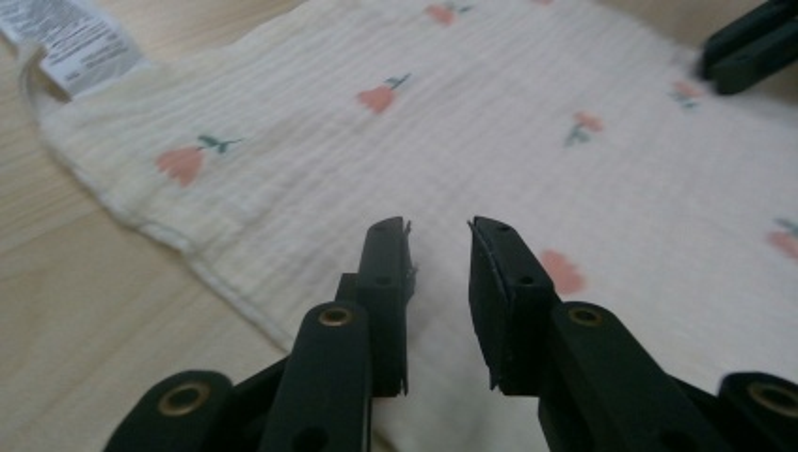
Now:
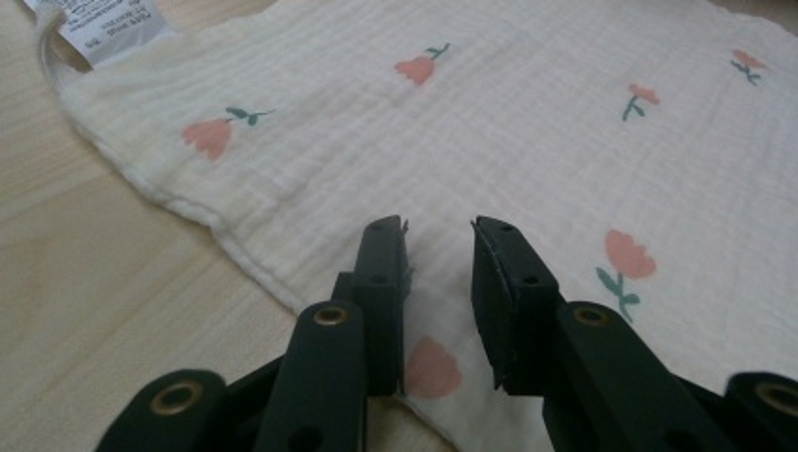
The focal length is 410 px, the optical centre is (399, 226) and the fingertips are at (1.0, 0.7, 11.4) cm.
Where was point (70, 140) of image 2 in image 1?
[61, 173]
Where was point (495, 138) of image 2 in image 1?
[448, 163]
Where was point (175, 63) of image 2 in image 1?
[151, 93]
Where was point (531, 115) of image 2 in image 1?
[483, 142]
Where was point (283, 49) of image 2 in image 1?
[253, 79]
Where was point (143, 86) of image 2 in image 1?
[119, 116]
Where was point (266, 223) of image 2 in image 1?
[232, 246]
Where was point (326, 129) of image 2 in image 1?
[291, 156]
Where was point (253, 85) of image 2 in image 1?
[223, 114]
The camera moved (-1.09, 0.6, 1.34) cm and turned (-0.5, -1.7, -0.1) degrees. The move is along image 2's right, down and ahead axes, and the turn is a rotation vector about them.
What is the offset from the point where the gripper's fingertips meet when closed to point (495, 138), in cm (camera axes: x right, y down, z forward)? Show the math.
In image 1: (448, 163)
Lens distortion: small
Corrected for the turn = (448, 163) rotated by (0.5, 1.7, 0.1) degrees = (461, 159)
Parallax in x = 461 - 495 = -34 px
Pixels from centre = 461 - 399 = 62 px
Depth = (focal length * move right - pixels from centre * move ahead) / parallax = (410 * (-1.09) - 62 * 1.34) / (-34) = (-446.9 - 83.08) / (-34) = -529.98 / (-34) = 15.6 cm
Right of the camera = (x - centre x) * depth / focal length = (495 - 399) * 15.6 / 410 = 3.7 cm
Down from the camera = (y - centre y) * depth / focal length = (138 - 226) * 15.6 / 410 = -3.3 cm
Offset = (right, down, depth) - fingertips = (3.7, -3.3, 15.6) - (1.0, 0.7, 11.4) = (2.7, -4.0, 4.2) cm
Between the fingers? no
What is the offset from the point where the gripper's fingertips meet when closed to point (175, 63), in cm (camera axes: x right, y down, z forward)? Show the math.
In image 1: (151, 93)
Lens distortion: small
Corrected for the turn = (151, 93) rotated by (0.5, 1.7, 0.1) degrees = (167, 91)
Parallax in y = 91 - 63 = 28 px
Pixels from centre = 91 - 226 = -135 px
Depth = (focal length * move down - pixels from centre * move ahead) / parallax = (410 * 0.6 - (-135) * 1.34) / 28 = (246 - (-180.9)) / 28 = 426.9 / 28 = 15.2 cm
Right of the camera = (x - centre x) * depth / focal length = (175 - 399) * 15.2 / 410 = -8.3 cm
Down from the camera = (y - centre y) * depth / focal length = (63 - 226) * 15.2 / 410 = -6.0 cm
Offset = (right, down, depth) - fingertips = (-8.3, -6.0, 15.2) - (1.0, 0.7, 11.4) = (-9.3, -6.7, 3.8) cm
Between the fingers? no
